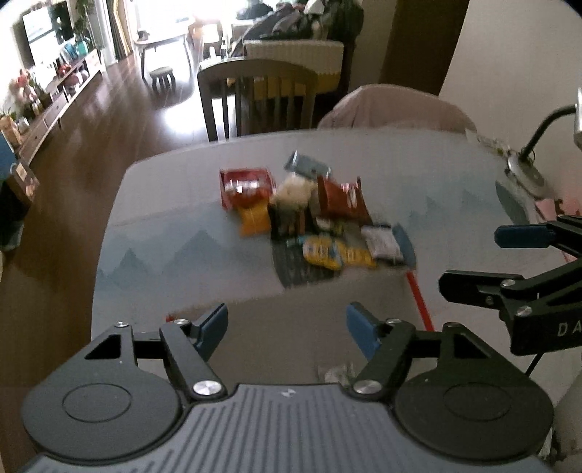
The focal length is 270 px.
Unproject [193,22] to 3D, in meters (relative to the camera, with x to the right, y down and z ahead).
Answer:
(-1.297, -3.058, 2.669)

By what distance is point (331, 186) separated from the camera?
0.446 meters

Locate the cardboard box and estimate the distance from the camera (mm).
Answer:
(316, 320), 363 mm

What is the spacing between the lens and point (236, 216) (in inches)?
18.17

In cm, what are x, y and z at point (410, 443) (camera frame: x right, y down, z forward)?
(2.4, 3.8, 3.8)

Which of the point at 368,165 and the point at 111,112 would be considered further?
the point at 111,112

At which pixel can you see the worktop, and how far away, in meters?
[163,218], 0.452 meters

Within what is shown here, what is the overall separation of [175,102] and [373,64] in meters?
1.789

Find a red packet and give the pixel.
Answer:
(246,185)

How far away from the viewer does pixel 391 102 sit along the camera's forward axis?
75.1 cm

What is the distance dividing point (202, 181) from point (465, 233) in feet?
1.761

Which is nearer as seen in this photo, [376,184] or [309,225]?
[309,225]

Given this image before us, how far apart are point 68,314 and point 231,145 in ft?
4.122

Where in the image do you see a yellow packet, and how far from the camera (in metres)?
(334,253), 0.418 metres

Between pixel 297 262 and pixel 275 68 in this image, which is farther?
pixel 275 68

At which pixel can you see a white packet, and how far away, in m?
(380, 242), 0.418 m

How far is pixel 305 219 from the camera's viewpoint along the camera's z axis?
435mm

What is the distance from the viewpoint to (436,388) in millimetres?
52

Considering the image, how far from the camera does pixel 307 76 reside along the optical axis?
0.830 meters

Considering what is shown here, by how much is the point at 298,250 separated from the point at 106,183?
5.647ft

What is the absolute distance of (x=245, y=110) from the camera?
1.997 m

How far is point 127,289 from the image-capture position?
1.232ft
